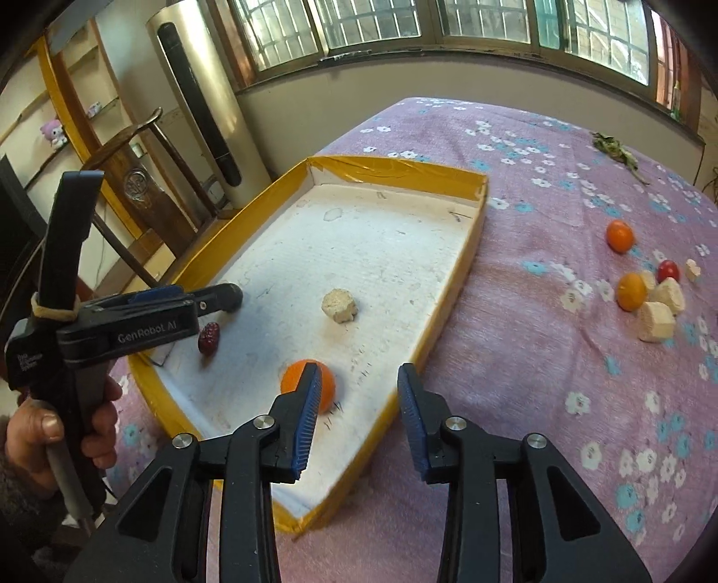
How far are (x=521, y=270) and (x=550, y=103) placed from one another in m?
1.160

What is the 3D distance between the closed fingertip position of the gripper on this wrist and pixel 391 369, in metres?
0.055

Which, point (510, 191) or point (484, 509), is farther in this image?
point (510, 191)

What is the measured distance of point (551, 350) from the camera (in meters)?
0.158

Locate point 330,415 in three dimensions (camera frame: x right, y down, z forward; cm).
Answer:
(-1.7, 7.5, 16.8)

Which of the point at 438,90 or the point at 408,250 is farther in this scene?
the point at 438,90

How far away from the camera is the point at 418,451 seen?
0.247 ft

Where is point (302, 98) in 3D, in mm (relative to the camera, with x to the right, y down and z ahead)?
(-324, -1200, 1311)

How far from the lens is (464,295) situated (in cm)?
20.2

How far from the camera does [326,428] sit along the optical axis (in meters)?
0.163

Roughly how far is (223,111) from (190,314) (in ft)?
5.963

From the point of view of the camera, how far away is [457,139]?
36.0cm

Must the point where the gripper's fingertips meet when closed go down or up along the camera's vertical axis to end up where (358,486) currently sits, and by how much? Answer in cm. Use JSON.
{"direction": "down", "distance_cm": 7.5}

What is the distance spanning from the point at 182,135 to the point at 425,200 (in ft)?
6.429

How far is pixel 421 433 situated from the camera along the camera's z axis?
7.7 centimetres

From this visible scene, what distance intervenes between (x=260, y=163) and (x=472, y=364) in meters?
2.016

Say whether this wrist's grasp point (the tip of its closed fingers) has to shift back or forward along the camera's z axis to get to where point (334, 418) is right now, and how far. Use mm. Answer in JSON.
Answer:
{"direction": "forward", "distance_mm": 37}

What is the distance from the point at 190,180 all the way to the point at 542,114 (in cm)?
143.5

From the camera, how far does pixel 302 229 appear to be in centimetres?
29.3

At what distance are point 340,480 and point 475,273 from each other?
0.181 m

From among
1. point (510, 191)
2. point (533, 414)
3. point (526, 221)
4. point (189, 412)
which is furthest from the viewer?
point (510, 191)

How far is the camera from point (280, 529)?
9.5 centimetres

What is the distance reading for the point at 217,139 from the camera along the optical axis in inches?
54.26

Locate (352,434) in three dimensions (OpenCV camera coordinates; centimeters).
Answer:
(-0.2, 8.4, 15.8)

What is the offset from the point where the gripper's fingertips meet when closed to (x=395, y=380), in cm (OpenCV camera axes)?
(2.4, 1.6, 4.5)

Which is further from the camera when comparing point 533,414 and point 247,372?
point 247,372

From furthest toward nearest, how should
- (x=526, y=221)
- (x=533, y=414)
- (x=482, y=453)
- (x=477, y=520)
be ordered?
(x=526, y=221), (x=533, y=414), (x=482, y=453), (x=477, y=520)
